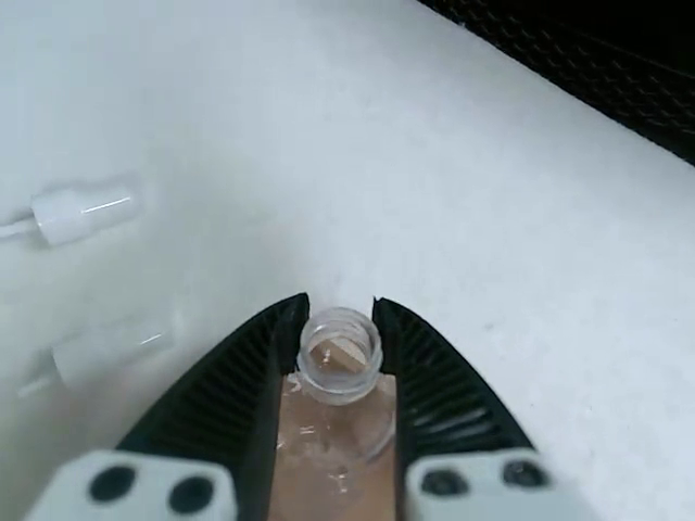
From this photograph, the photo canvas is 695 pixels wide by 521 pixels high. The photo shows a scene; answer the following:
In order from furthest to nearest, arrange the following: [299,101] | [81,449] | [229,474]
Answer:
[299,101] → [81,449] → [229,474]

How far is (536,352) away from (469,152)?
115 millimetres

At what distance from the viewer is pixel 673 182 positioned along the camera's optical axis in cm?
29.5

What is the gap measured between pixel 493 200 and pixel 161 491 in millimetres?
235

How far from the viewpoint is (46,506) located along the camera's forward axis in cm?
6.9

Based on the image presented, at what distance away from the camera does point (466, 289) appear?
24.9cm

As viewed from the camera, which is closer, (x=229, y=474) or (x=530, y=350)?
(x=229, y=474)

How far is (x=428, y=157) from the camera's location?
0.894ft

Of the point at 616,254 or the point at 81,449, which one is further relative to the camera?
the point at 616,254

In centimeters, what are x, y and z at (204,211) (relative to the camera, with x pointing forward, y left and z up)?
(24.1, 7.5, 2.5)

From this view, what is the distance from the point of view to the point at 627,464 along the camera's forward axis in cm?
22.9

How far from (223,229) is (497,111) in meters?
0.17

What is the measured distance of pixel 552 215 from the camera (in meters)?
0.28

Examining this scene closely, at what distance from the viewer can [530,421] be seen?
22.9 cm

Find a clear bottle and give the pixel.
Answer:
(339,359)

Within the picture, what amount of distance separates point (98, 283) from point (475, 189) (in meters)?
0.20

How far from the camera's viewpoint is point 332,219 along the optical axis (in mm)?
251

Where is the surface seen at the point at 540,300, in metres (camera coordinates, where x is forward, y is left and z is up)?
(0.254, -0.095, -0.020)
